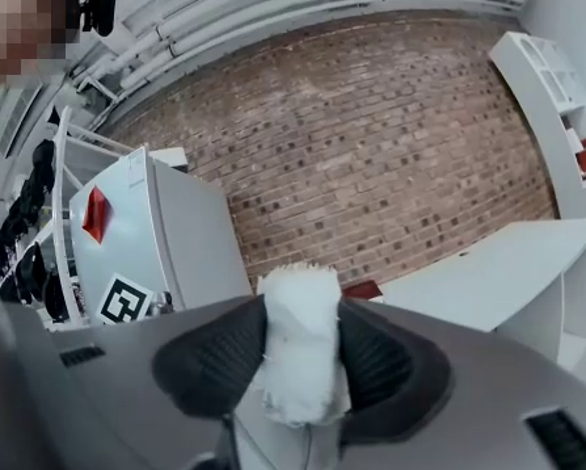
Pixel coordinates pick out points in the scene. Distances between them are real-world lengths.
The direct distance between point column 344, row 200 and point column 277, row 166 works out to 41.4cm.
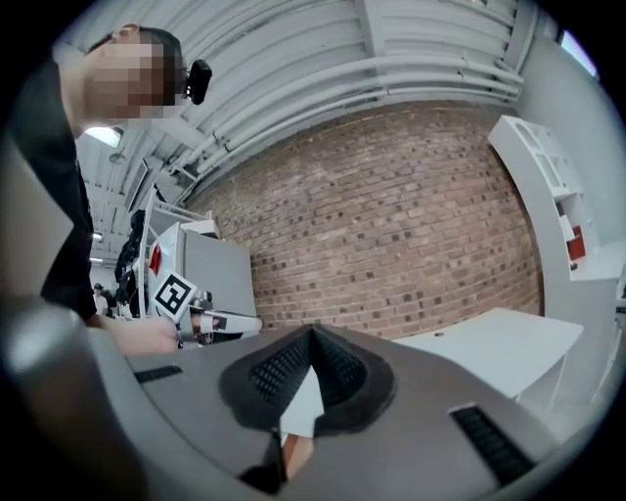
The direct distance between point column 264, row 155 and point column 252, row 181 works out to 31.5cm.
